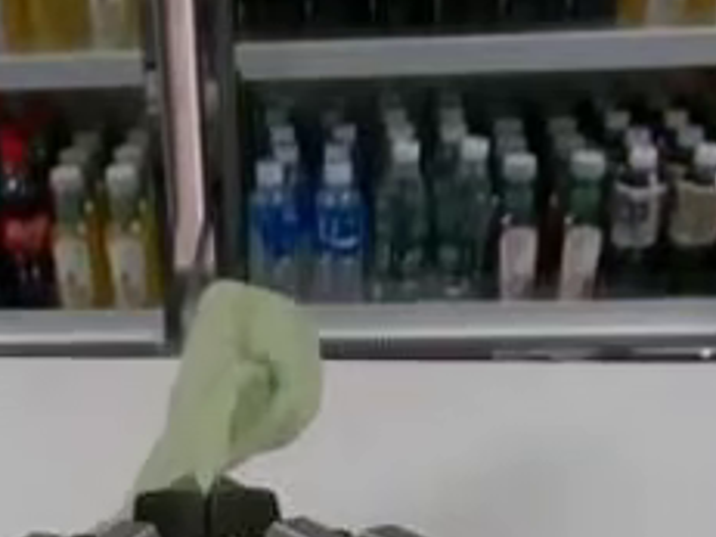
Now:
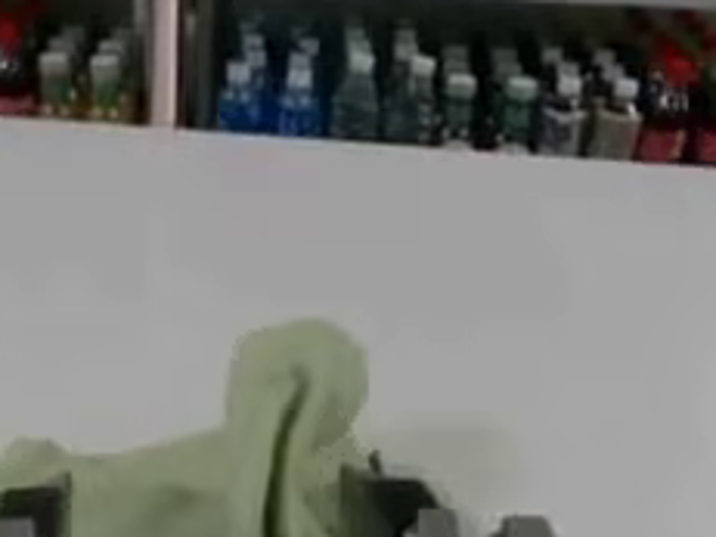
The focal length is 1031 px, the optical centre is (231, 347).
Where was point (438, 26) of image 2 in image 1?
[486, 100]
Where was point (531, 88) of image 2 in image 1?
[599, 163]
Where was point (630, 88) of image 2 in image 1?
[714, 154]
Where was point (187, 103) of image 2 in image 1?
[215, 212]
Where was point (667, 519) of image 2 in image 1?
out of view
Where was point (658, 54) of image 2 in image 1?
out of view
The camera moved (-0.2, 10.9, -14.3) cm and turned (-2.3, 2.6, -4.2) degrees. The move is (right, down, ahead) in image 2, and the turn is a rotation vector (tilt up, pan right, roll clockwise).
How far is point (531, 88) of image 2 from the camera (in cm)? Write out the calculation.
Match in image 1: (599, 163)
Lens distortion: small
Corrected for the turn = (599, 163) rotated by (2.3, -2.6, 4.2) degrees = (563, 149)
Disparity in y = 149 - 88 = 61 px
Pixels from centre = 149 - 347 = -198 px
Depth = (focal length * move down - pixels from centre * move ahead) / disparity = (1031 * 10.9 - (-198) * (-14.3)) / 61 = (11237.9 - 2831.4) / 61 = 8406.5 / 61 = 137.8 cm
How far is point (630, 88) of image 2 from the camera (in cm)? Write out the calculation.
Match in image 1: (714, 154)
Lens distortion: small
Corrected for the turn = (714, 154) rotated by (2.3, -2.6, 4.2) degrees = (676, 149)
Disparity in y = 149 - 88 = 61 px
Pixels from centre = 149 - 347 = -198 px
Depth = (focal length * move down - pixels from centre * move ahead) / disparity = (1031 * 10.9 - (-198) * (-14.3)) / 61 = (11237.9 - 2831.4) / 61 = 8406.5 / 61 = 137.8 cm
